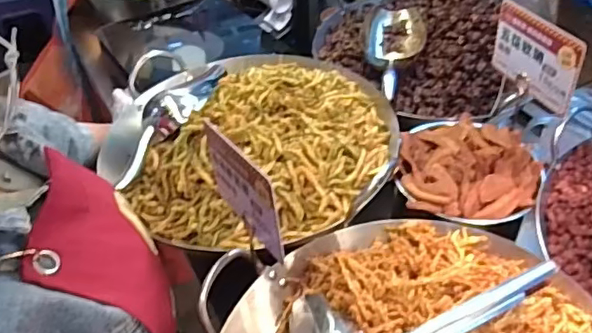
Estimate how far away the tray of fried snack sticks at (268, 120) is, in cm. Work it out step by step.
Opposite edges: (135, 154), (398, 152)
Actual size: about 35.8 cm
Apparent size = sqrt((398 - 135)^2 + (154 - 152)^2) = 263 px
Focal length: about 550 px
Depth = focal length * actual size / apparent size = 550 * 35.8 / 263 = 74.9 cm
